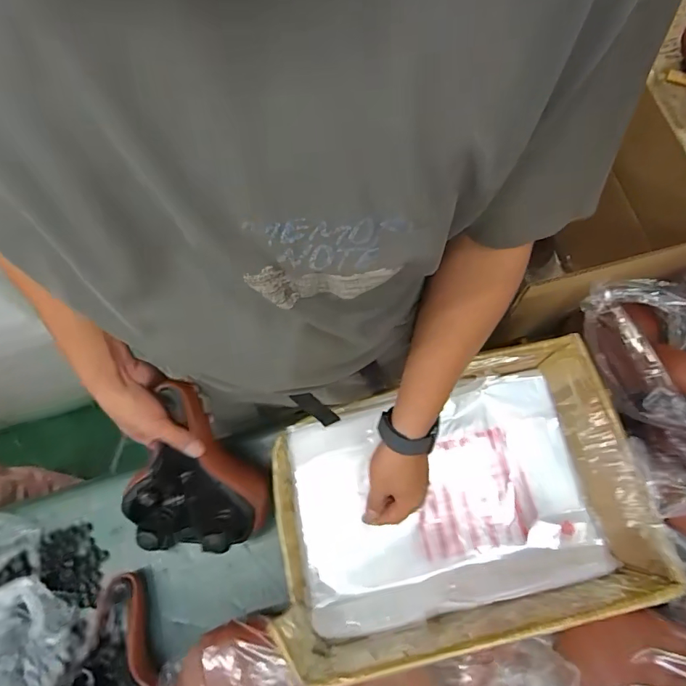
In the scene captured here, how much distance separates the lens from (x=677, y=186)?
640 millimetres

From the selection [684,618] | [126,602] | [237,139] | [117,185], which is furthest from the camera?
[126,602]

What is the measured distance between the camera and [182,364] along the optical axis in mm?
379

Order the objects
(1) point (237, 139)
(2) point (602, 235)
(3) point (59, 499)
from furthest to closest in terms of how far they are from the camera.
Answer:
(2) point (602, 235) > (3) point (59, 499) > (1) point (237, 139)

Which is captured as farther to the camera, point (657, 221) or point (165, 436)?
point (657, 221)

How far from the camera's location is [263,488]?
0.65m

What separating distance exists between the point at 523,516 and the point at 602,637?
177 millimetres

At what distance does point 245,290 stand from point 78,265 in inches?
3.54

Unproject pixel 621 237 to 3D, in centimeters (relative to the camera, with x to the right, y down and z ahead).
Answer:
(52.2, -19.7, 79.7)

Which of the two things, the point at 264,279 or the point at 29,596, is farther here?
the point at 29,596

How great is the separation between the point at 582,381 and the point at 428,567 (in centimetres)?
32.8

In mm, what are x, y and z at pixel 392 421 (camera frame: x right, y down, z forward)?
(58, 88, 516)

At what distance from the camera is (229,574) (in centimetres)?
70.6

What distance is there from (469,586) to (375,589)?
125 mm

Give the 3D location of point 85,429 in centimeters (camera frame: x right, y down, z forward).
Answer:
(-79.6, 26.7, 153.6)

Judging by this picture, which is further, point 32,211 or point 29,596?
point 29,596

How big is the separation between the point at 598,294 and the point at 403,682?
534 millimetres

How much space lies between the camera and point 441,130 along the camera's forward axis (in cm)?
19.0

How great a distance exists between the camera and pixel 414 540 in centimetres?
64.4

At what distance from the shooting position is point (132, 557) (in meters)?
0.72

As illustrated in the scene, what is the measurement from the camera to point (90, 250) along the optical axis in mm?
254

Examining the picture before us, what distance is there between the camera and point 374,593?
618 millimetres

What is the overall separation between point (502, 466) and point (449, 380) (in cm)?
26.4
